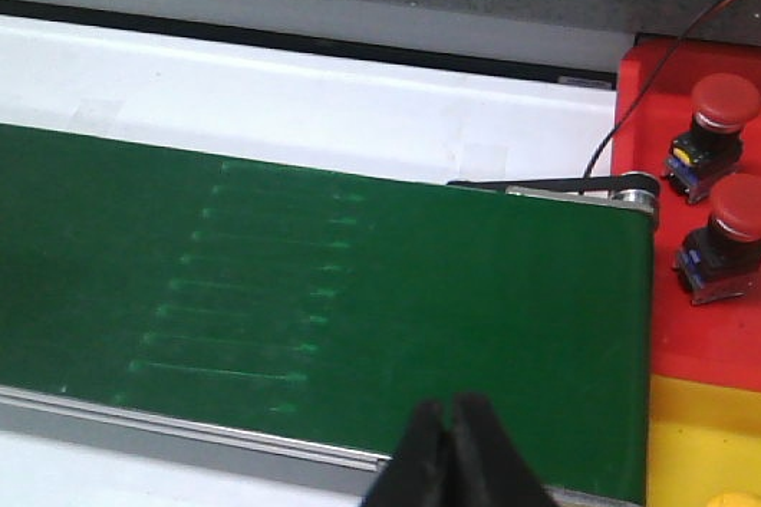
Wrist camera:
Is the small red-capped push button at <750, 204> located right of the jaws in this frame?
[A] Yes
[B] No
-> A
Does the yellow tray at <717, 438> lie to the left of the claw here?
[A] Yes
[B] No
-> B
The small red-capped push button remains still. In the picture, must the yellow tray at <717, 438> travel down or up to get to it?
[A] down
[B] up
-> B
